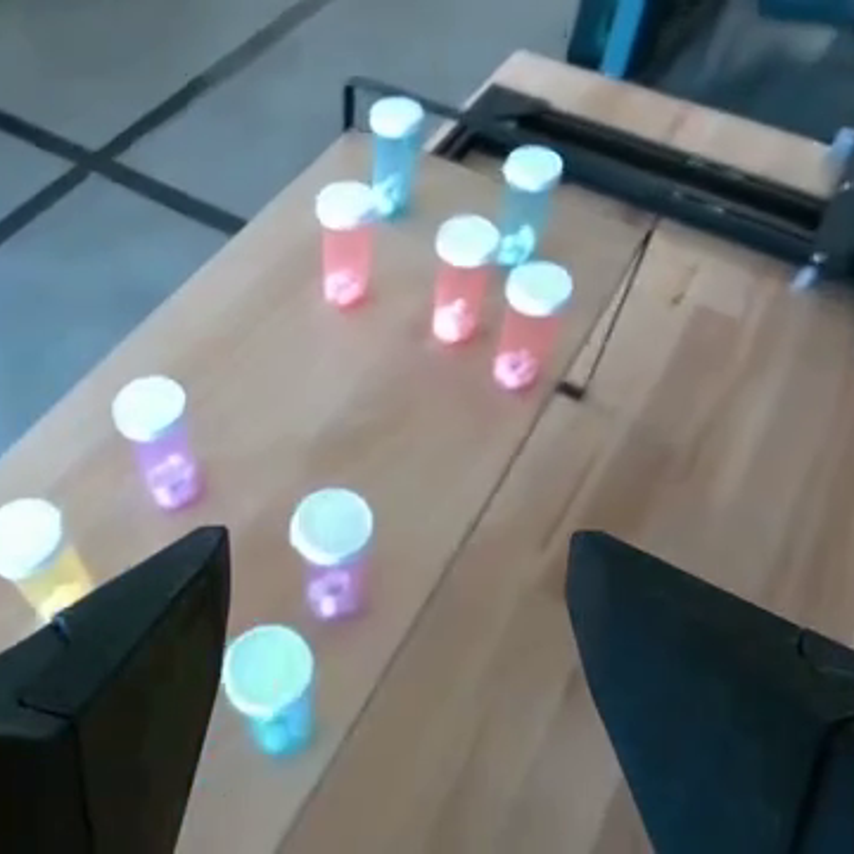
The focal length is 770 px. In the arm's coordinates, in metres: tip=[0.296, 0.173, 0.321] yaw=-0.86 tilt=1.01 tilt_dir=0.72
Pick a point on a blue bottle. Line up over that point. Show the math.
Blue bottle: at (394, 117)
Where the gripper would land: below the image
Gap right in the image ~ 0.015 m
Gap up in the image ~ 0.324 m
Image right, in the arm's axes = (cos(yaw), sin(yaw)) = (cos(-0.86), sin(-0.86)) = (0.652, -0.758)
Image up, in the arm's axes = (-sin(yaw), cos(yaw)) = (0.758, 0.652)
Move = gap right * image right + gap up * image up = 0.015 * (0.652, -0.758) + 0.324 * (0.758, 0.652) = (0.255, 0.200) m
Target = tip + move = (0.296, 0.173) + (0.255, 0.200) = (0.551, 0.373) m
Length of the move = sqrt(0.255**2 + 0.200**2) = 0.324 m
Lined up already (within 0.02 m)? 0.324 >= 0.02, so no
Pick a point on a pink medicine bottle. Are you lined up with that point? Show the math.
Pink medicine bottle: at (153, 399)
Where the gripper would land: below the image
Gap right in the image ~ -0.085 m
Gap up in the image ~ 0.136 m
Image right, in the arm's axes = (cos(yaw), sin(yaw)) = (cos(-0.86), sin(-0.86)) = (0.652, -0.758)
Image up, in the arm's axes = (-sin(yaw), cos(yaw)) = (0.758, 0.652)
Move = gap right * image right + gap up * image up = -0.085 * (0.652, -0.758) + 0.136 * (0.758, 0.652) = (0.048, 0.153) m
Target = tip + move = (0.296, 0.173) + (0.048, 0.153) = (0.344, 0.326) m
Length of the move = sqrt(0.048**2 + 0.153**2) = 0.160 m
Lined up (within 0.02 m)? 0.160 >= 0.02, so no
